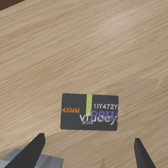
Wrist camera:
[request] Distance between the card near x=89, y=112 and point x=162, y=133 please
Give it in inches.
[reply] Best guess: 4.7 in.
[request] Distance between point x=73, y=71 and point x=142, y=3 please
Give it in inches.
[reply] Best guess: 6.1 in.
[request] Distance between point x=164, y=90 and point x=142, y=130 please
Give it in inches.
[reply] Best guess: 2.8 in.
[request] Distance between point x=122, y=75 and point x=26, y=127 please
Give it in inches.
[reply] Best guess: 6.4 in.
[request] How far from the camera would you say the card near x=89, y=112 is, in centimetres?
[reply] That's 20.2 cm.
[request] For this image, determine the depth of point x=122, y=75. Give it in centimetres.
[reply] Somewhere near 20.1 cm.
